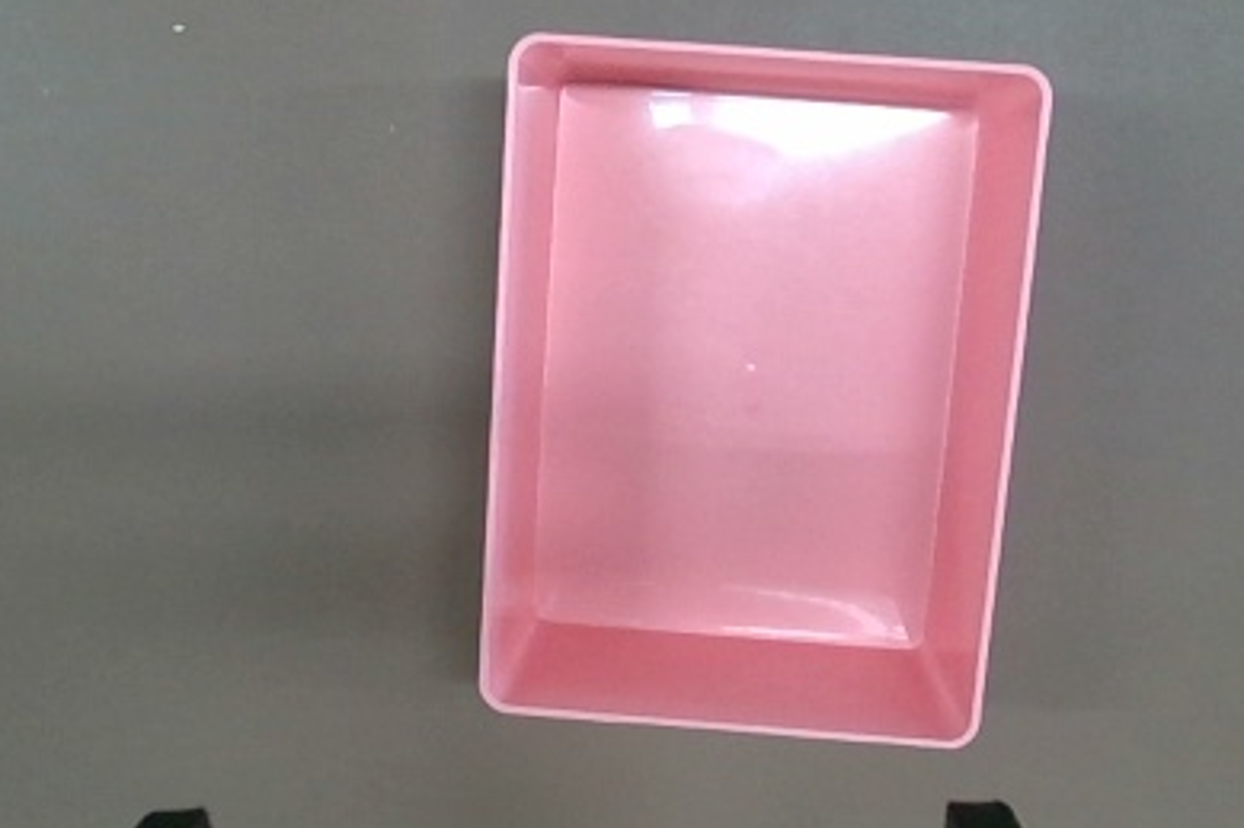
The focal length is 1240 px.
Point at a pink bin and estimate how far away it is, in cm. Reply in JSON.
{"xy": [765, 250], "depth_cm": 65.9}
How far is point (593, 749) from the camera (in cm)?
71.1
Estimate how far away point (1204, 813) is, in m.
0.698
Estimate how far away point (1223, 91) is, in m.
0.630
